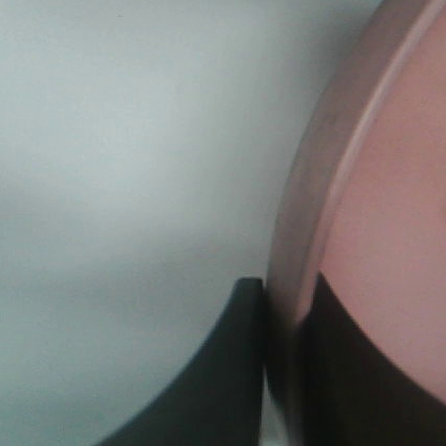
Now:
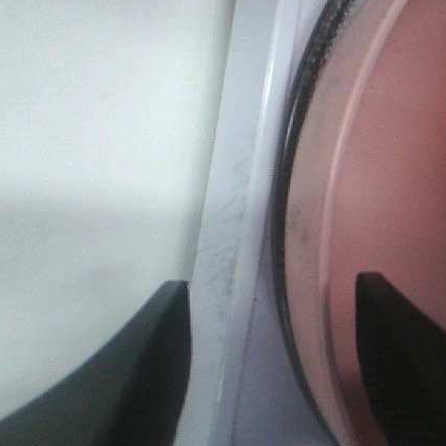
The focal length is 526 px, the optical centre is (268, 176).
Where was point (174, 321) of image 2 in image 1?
on the gripper
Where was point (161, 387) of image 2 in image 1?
on the gripper
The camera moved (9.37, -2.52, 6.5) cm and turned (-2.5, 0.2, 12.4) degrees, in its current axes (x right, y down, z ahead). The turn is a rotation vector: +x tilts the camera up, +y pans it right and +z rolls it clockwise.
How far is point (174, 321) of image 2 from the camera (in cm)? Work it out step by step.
Match in image 1: it moves with the camera, so can't triangulate
Estimated depth: about 9.5 cm
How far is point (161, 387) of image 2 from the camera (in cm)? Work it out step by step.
Match in image 1: it moves with the camera, so can't triangulate
Estimated depth: about 8.4 cm
